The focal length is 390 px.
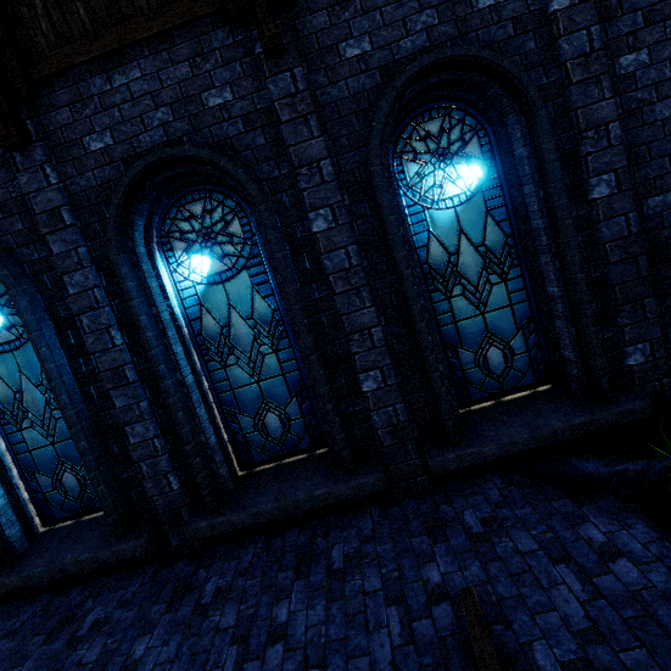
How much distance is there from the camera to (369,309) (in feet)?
14.7

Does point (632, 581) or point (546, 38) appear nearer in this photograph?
point (632, 581)

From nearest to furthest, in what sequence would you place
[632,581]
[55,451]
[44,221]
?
[632,581]
[44,221]
[55,451]

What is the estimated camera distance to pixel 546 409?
15.6 ft

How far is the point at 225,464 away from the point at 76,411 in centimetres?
191

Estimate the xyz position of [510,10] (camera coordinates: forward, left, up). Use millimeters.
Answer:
(3964, -1810, 3373)

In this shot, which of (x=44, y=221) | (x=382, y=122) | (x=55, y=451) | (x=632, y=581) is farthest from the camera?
(x=55, y=451)

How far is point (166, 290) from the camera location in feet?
15.7

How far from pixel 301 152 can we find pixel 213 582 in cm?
495

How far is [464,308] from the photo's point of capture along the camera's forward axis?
195 inches

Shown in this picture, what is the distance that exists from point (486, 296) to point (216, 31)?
4298 millimetres

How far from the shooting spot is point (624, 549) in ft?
11.5

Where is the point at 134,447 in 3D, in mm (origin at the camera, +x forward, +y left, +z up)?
(4801, 2501, -1382)

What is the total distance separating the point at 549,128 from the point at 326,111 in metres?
2.29

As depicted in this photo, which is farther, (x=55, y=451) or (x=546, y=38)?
(x=55, y=451)

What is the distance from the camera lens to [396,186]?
466cm

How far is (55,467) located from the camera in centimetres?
534

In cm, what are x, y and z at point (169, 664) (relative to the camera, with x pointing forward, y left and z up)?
(370, 154, -304)

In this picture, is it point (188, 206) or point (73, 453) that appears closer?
point (188, 206)

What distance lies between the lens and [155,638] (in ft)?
13.2

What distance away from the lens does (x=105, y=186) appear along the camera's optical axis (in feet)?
14.0

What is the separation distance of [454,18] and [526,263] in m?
2.80

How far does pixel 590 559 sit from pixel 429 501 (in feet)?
5.49
